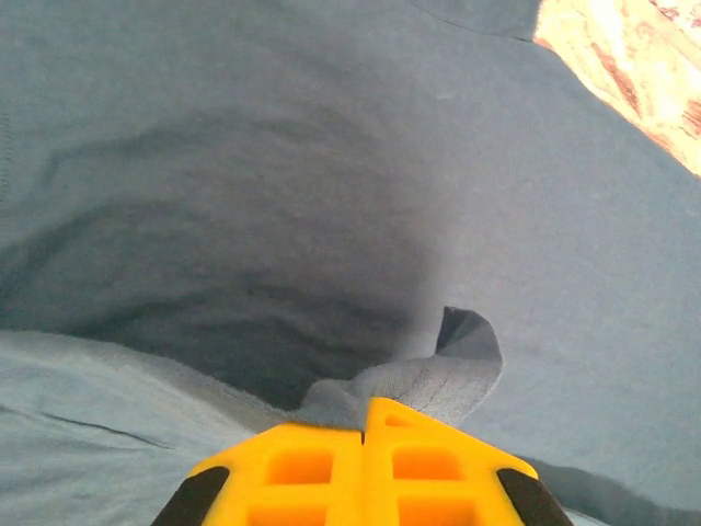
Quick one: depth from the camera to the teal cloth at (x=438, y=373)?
About 12.6 centimeters

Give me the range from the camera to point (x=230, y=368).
About 22.5 centimeters

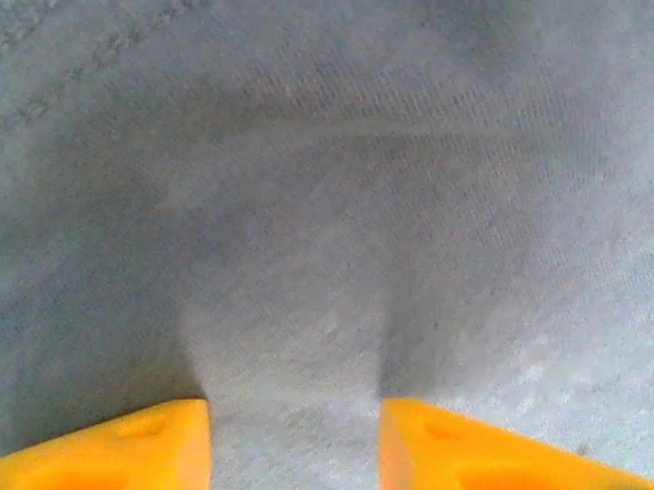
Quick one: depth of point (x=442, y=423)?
About 8.4 centimeters

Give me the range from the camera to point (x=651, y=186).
About 10.2 centimeters

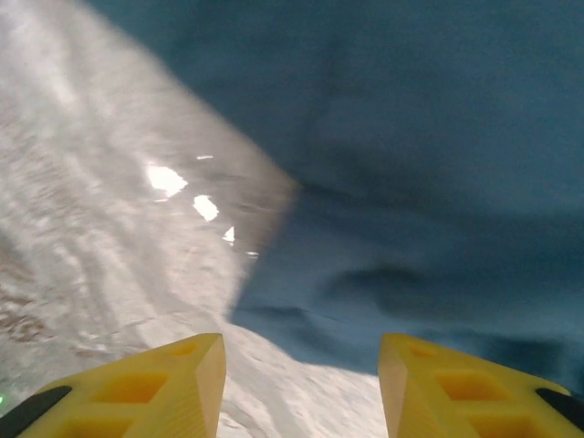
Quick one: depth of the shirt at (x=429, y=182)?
About 11.3 centimeters

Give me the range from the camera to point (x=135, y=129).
About 11.5 centimeters

